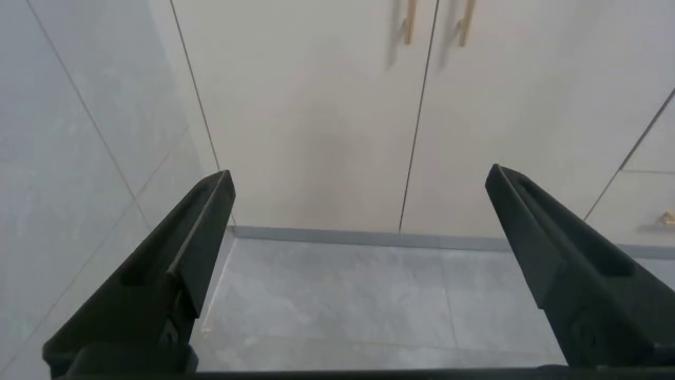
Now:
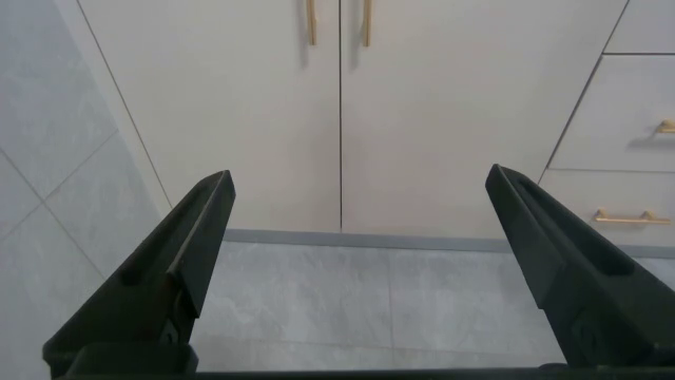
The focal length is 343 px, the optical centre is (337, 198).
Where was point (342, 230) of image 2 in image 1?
[400, 231]
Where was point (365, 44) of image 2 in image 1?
[460, 44]
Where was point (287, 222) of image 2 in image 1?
[346, 221]
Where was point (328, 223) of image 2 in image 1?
[385, 223]
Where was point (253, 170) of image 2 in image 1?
[321, 169]
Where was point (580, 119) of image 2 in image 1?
[661, 122]
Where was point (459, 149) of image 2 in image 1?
[533, 150]
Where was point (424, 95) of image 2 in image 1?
[507, 96]
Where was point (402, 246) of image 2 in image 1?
[454, 246]
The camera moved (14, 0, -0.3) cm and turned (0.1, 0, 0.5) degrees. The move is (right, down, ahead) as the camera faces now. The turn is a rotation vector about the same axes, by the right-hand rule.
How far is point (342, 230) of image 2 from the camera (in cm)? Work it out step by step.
Match in image 1: (400, 231)
Lens distortion: small
Without the rotation = (400, 231) rotated by (-0.1, 0, -0.5) degrees = (400, 231)
Shift in x = 400 − 342 = 58 px
Pixels from centre = 400 − 337 = 63 px
Depth = (focal length × move right − pixels from centre × move ahead) ÷ shift = (343 × 14 − 63 × (-0.3)) ÷ 58 = (4802 − (-18.9)) ÷ 58 = 4820.9 ÷ 58 = 83.1 cm
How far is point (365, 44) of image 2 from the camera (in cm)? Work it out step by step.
Match in image 1: (460, 44)
Lens distortion: small
Without the rotation = (460, 44) rotated by (-0.1, 0, -0.5) degrees = (459, 44)
Shift in x = 459 − 365 = 94 px
Pixels from centre = 459 − 337 = 122 px
Depth = (focal length × move right − pixels from centre × move ahead) ÷ shift = (343 × 14 − 122 × (-0.3)) ÷ 94 = (4802 − (-36.6)) ÷ 94 = 4838.6 ÷ 94 = 51.5 cm
